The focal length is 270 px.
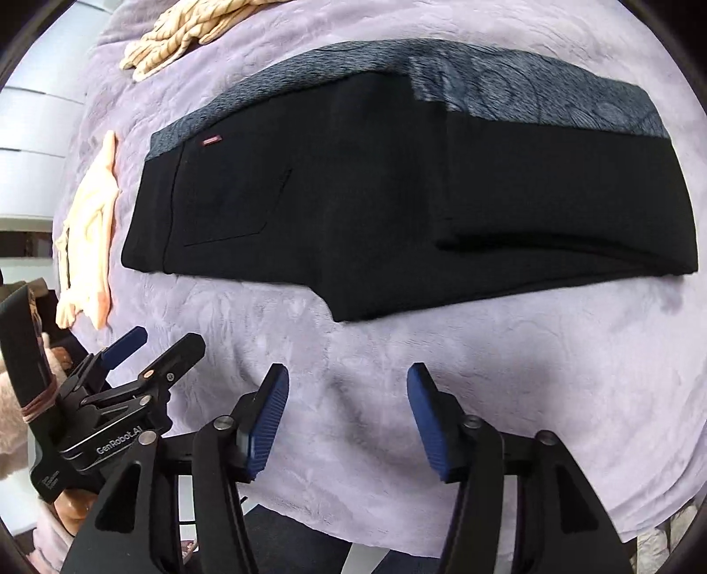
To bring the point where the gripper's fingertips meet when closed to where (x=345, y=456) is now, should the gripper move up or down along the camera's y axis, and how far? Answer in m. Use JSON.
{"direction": "down", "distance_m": 0.067}

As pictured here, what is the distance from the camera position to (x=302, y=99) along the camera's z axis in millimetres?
165

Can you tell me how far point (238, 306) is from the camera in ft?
0.629

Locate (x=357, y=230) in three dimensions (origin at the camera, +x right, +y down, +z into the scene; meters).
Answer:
(0.006, -0.042, 0.154)

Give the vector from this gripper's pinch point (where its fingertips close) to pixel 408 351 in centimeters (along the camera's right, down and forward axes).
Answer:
(3.2, -0.9, 1.7)

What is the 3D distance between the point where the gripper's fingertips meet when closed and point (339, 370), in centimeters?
3.2

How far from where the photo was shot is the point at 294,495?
0.181 meters

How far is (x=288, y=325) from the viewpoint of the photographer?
0.175 meters

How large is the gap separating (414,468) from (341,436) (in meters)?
0.052

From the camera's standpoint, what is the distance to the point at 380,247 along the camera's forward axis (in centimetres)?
14.9

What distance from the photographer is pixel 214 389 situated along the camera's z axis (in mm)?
207

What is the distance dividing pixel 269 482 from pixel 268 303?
154 mm

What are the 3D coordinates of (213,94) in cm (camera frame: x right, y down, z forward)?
(-15.0, -23.3, 21.0)

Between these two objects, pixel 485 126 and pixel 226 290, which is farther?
pixel 226 290

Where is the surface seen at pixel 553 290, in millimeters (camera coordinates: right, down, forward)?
(117, -7, 122)

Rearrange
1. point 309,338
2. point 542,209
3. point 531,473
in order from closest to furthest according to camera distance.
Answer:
1. point 531,473
2. point 542,209
3. point 309,338

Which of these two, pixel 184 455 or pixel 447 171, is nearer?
pixel 184 455

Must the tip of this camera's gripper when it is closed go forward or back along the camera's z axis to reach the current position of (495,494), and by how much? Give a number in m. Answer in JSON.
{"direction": "back", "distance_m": 0.079}

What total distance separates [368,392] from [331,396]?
25mm

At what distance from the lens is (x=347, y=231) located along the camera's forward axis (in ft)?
0.515

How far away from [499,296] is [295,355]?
129mm

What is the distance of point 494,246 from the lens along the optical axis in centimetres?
13.0

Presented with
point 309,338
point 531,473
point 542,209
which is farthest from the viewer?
point 309,338

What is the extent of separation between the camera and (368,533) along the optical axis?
158 millimetres

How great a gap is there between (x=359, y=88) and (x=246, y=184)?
0.112m

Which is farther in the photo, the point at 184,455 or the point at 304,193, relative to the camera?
the point at 304,193

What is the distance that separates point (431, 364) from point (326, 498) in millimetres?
136
